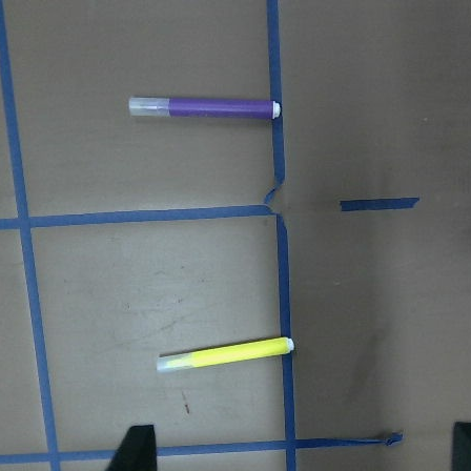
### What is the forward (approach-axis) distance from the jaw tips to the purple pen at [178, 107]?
Still 11.3 inches.

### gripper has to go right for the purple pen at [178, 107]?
no

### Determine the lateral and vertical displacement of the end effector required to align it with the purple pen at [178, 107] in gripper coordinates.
Go 3.6 inches left and 6.2 inches up.

